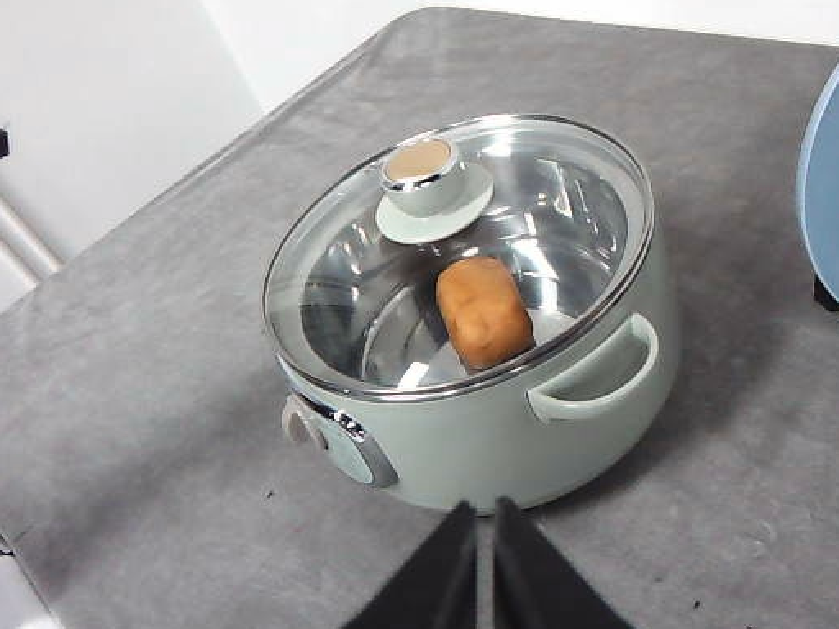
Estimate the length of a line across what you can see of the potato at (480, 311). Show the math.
True size ≈ 4.9 cm
Edges: (446, 325), (519, 296)
Size in the image = √((519 − 446)² + (325 − 296)²) = 79 px
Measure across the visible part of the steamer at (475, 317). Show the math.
True size ≈ 22.1 cm
Edges: (274, 354), (661, 283)
Size in the image = √((661 − 274)² + (354 − 283)²) = 393 px
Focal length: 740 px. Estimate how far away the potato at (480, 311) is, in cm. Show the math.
Depth = focal length × true size / size in the image = 740 × 4.9 / 79 = 45.9 cm
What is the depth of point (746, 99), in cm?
67.7
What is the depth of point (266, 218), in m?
0.78
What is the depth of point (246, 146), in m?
0.91
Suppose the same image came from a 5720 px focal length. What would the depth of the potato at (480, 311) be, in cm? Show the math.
Depth = focal length × true size / size in the image = 5720 × 4.9 / 79 = 354.8 cm
